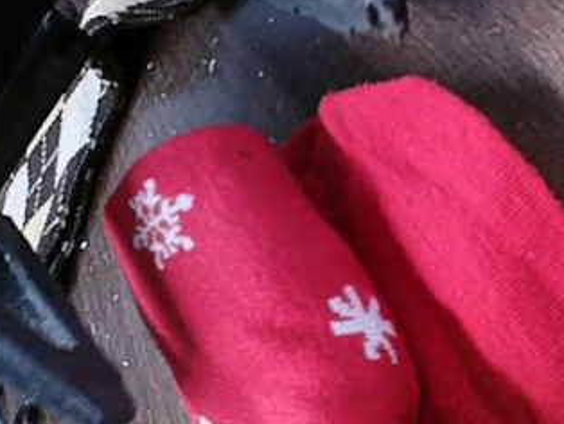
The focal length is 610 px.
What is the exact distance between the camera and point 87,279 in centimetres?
21.4

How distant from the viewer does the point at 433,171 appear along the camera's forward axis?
0.093 m

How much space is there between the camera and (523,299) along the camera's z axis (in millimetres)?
82

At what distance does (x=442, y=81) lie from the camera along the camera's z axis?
0.373 feet

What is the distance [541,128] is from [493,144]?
1.6 centimetres

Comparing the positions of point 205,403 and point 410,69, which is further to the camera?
point 410,69

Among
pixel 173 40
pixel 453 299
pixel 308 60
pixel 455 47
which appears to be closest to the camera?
pixel 453 299

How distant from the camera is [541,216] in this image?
0.084 m

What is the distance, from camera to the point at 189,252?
3.72 inches

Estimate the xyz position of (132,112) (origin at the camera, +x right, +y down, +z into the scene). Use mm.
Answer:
(-52, -34, 206)

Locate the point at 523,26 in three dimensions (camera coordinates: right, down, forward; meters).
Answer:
(0.044, -0.033, 0.101)

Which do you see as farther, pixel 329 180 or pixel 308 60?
pixel 308 60

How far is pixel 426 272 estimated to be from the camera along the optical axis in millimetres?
92

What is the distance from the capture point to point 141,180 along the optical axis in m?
0.100

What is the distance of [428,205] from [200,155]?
3.7cm

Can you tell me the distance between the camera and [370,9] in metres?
0.089

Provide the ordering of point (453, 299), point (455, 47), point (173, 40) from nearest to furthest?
point (453, 299), point (455, 47), point (173, 40)

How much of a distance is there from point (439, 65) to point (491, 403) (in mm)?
65

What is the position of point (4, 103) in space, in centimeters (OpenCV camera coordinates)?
(-6.5, -2.3, 13.0)

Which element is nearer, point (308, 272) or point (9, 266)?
point (308, 272)
